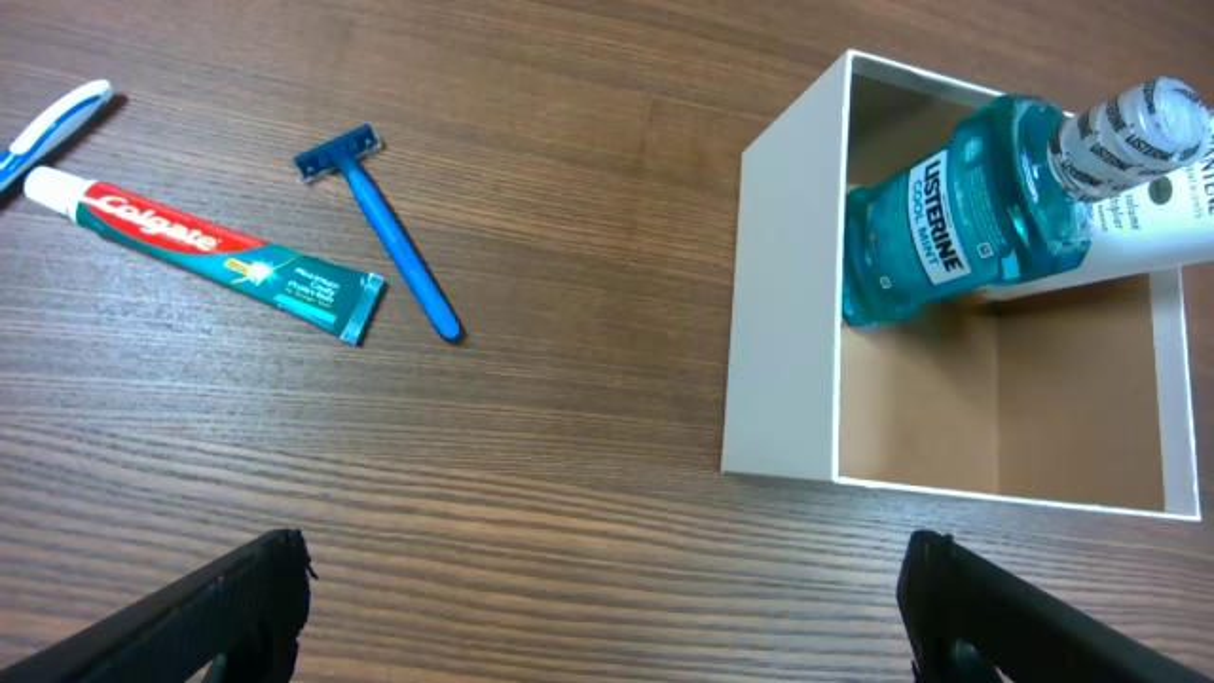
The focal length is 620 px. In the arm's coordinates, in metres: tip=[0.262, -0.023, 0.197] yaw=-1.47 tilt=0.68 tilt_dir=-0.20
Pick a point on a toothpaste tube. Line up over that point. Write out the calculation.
Toothpaste tube: pixel (317, 291)
Spot straight below the gripper: (502, 490)
Gap right in the picture ≈ -0.088 m
Gap up in the picture ≈ 0.089 m
Picture right, in the arm's axes = (cos(yaw), sin(yaw)) = (cos(-1.47), sin(-1.47)) = (0.101, -0.995)
Picture up, in the arm's axes = (-sin(yaw), cos(yaw)) = (0.995, 0.101)
Move = gap right · picture right + gap up · picture up = -0.088 · (0.101, -0.995) + 0.089 · (0.995, 0.101) = (0.080, 0.097) m
Target = tip + move = (0.262, -0.023) + (0.080, 0.097) = (0.342, 0.074) m
Length of the move = √(0.080² + 0.097²) = 0.126 m
Lined up before moving (within 0.02 m)? 0.126 ≥ 0.02, so no
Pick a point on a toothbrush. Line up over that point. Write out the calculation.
Toothbrush: pixel (65, 116)
Spot straight below the gripper: (502, 490)
Gap right in the picture ≈ -0.200 m
Gap up in the picture ≈ 0.161 m
Picture right, in the arm's axes = (cos(yaw), sin(yaw)) = (cos(-1.47), sin(-1.47)) = (0.101, -0.995)
Picture up, in the arm's axes = (-sin(yaw), cos(yaw)) = (0.995, 0.101)
Move = gap right · picture right + gap up · picture up = -0.200 · (0.101, -0.995) + 0.161 · (0.995, 0.101) = (0.140, 0.215) m
Target = tip + move = (0.262, -0.023) + (0.140, 0.215) = (0.402, 0.192) m
Length of the move = √(0.140² + 0.215²) = 0.257 m
Lined up before moving (within 0.02 m)? 0.257 ≥ 0.02, so no
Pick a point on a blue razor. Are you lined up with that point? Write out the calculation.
Blue razor: pixel (334, 158)
Spot straight below the gripper: (502, 490)
Gap right in the picture ≈ -0.087 m
Gap up in the picture ≈ 0.156 m
Picture right, in the arm's axes = (cos(yaw), sin(yaw)) = (cos(-1.47), sin(-1.47)) = (0.101, -0.995)
Picture up, in the arm's axes = (-sin(yaw), cos(yaw)) = (0.995, 0.101)
Move = gap right · picture right + gap up · picture up = -0.087 · (0.101, -0.995) + 0.156 · (0.995, 0.101) = (0.146, 0.102) m
Target = tip + move = (0.262, -0.023) + (0.146, 0.102) = (0.408, 0.079) m
Length of the move = √(0.146² + 0.102²) = 0.178 m
Lined up (within 0.02 m)? 0.178 ≥ 0.02, so no
